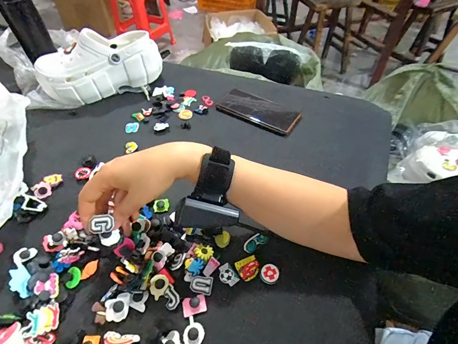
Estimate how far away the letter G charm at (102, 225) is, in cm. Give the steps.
Opposite edges: (88, 224), (114, 224)
Actual size across the line of sight ≈ 2.9 cm
Size in the image = 114 − 88 = 26 px
Focal length ≈ 260 px
Depth = focal length × actual size / size in the image = 260 × 2.9 / 26 = 29.0 cm
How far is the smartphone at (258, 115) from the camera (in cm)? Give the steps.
Opposite edges: (222, 98), (295, 127)
Actual size across the line of sight ≈ 15.5 cm
Size in the image = √((295 − 222)² + (127 − 98)²) = 79 px
Depth = focal length × actual size / size in the image = 260 × 15.5 / 79 = 51.0 cm
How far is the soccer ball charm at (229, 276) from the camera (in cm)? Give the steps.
Opposite edges: (220, 266), (234, 285)
Actual size across the line of sight ≈ 2.9 cm
Size in the image = √((234 − 220)² + (285 − 266)²) = 24 px
Depth = focal length × actual size / size in the image = 260 × 2.9 / 24 = 31.4 cm
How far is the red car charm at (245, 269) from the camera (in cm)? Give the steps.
Opposite edges: (237, 273), (259, 263)
Actual size across the line of sight ≈ 2.9 cm
Size in the image = √((259 − 237)² + (273 − 263)²) = 24 px
Depth = focal length × actual size / size in the image = 260 × 2.9 / 24 = 31.4 cm
